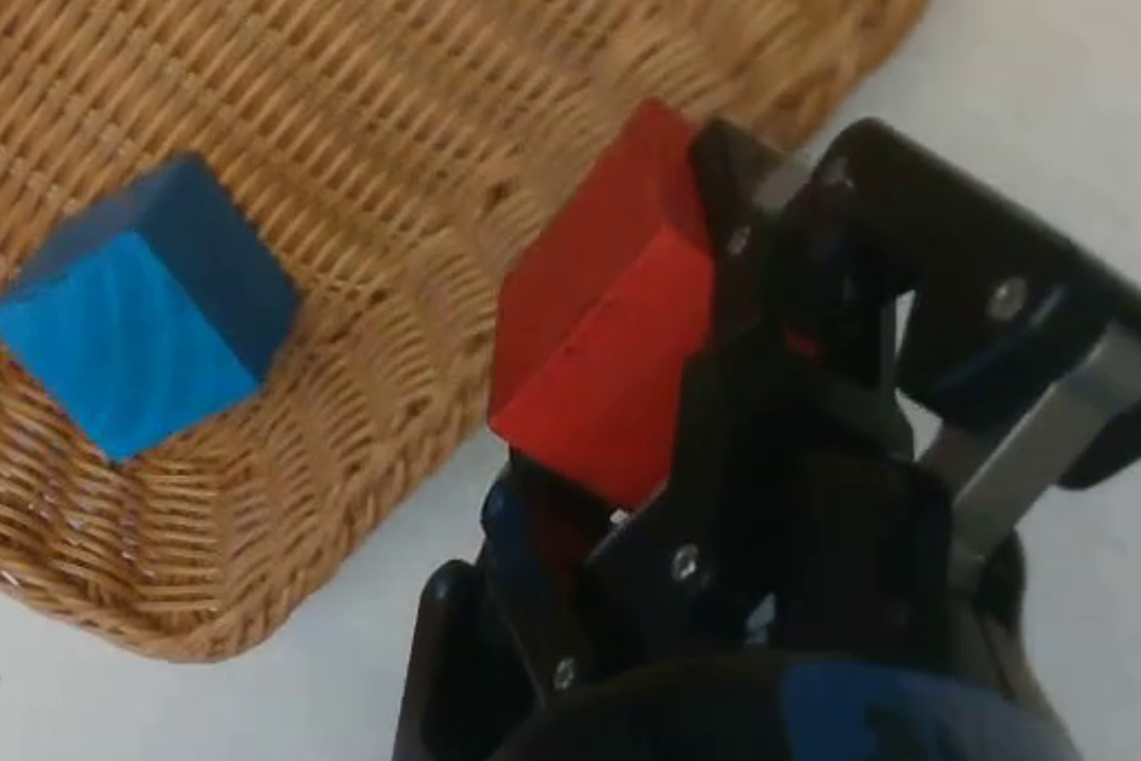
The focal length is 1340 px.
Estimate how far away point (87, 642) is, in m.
0.48
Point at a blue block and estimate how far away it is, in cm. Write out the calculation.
Pixel: (151, 315)
Endpoints: (47, 388), (255, 235)
Apparent span = sqrt((255 - 47)^2 + (388 - 235)^2) = 258 px
True span ≈ 6.7 cm
Depth = focal length * true span / apparent span = 1340 * 6.7 / 258 = 34.8 cm
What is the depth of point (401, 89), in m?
0.33
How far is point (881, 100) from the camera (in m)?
0.33
